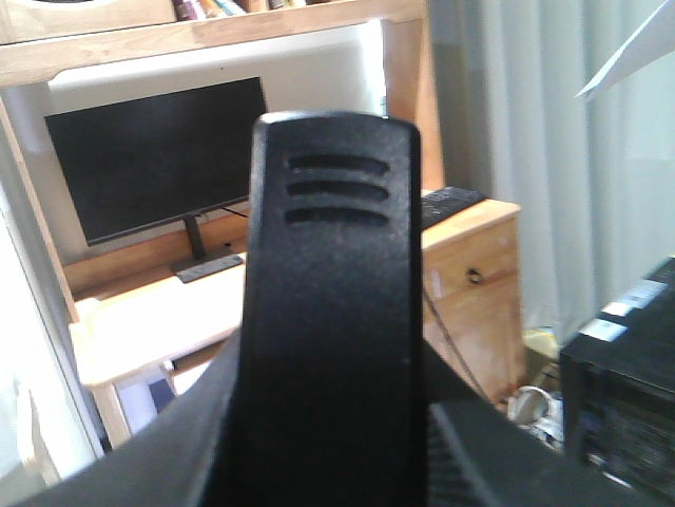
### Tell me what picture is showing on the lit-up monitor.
None; the monitor's screen is dark.

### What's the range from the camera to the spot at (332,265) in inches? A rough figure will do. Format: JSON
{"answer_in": 3}

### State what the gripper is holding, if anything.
Nothing that can be seen.

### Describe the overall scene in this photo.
A black gripper part fills the middle foreground of an indoor room. Behind it is a light wooden desk with a dark screen and a shelf overhead. Pale curtains hang on the right, near a black box-like object with light patches on top.

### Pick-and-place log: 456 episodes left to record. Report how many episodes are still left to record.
There are 456 episodes left to record.

